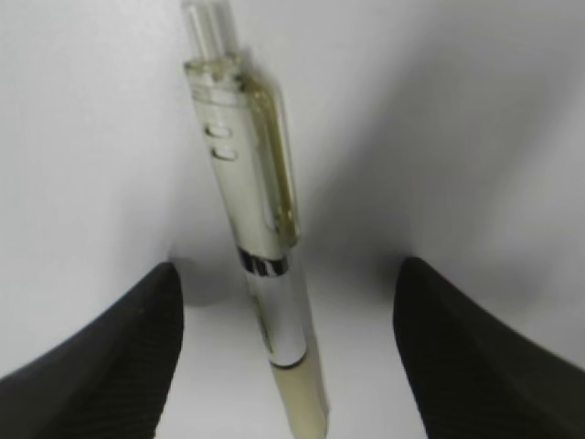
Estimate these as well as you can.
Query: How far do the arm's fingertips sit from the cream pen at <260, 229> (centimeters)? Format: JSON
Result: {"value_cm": 2.8}
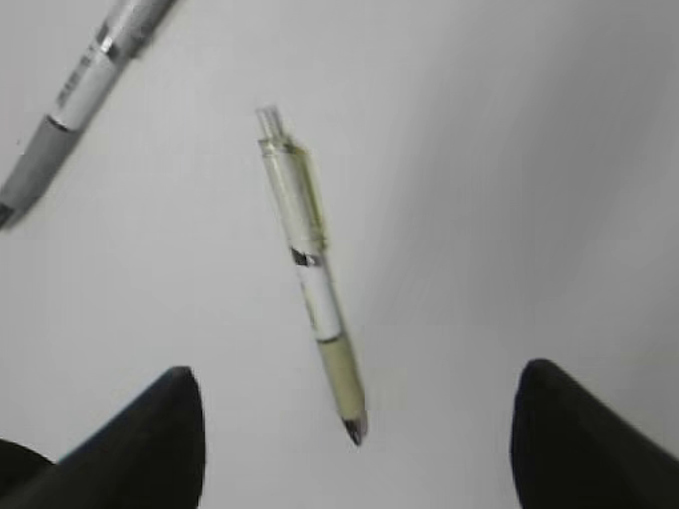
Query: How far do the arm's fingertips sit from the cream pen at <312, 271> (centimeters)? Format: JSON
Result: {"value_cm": 14.1}
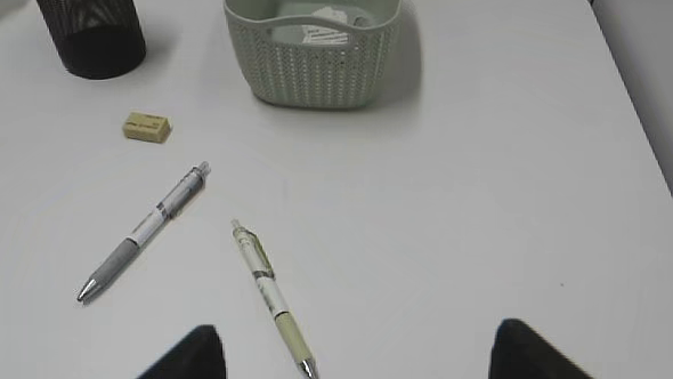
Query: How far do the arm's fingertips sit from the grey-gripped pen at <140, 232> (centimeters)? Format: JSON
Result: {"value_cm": 33.2}
